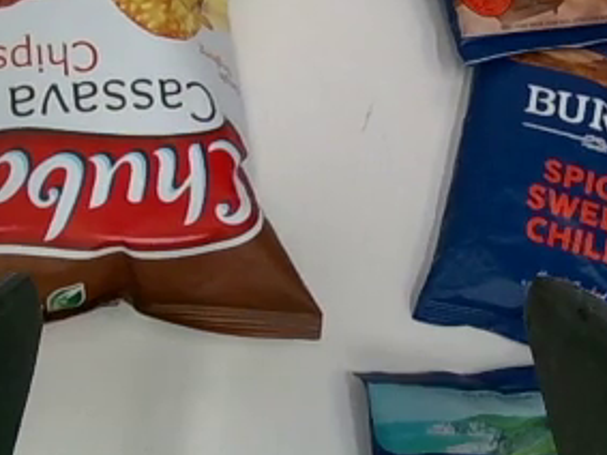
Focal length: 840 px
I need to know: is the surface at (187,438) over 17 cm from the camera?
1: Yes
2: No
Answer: 1: Yes
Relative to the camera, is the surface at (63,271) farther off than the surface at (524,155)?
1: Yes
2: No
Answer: 2: No
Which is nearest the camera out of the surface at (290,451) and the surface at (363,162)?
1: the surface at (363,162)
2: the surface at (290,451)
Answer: 2: the surface at (290,451)
